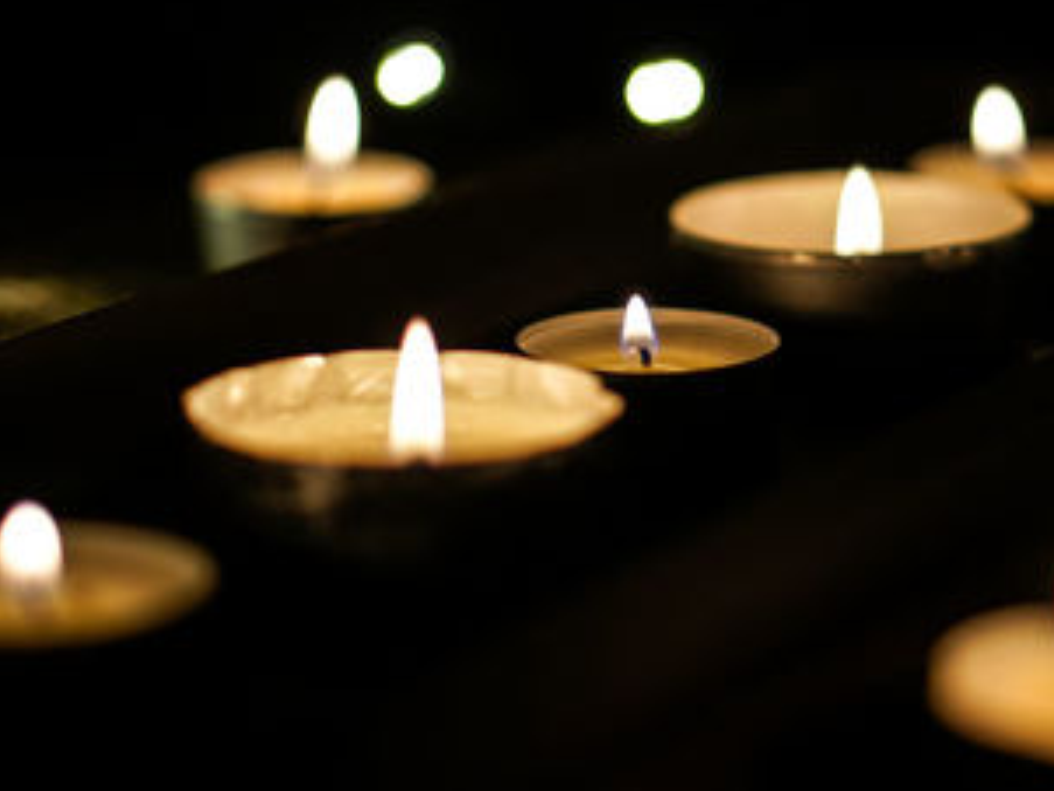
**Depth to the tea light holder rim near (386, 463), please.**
26.8 cm.

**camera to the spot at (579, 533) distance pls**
28.2 cm.

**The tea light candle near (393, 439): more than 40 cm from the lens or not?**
No.

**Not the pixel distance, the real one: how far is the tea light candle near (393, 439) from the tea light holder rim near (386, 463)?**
2.1 cm.

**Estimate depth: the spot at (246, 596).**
27.2 cm.

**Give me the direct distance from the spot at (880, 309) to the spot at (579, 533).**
5.6 cm.

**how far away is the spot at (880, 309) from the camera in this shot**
32.5 cm.

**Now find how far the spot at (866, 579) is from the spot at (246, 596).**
5.4 cm.

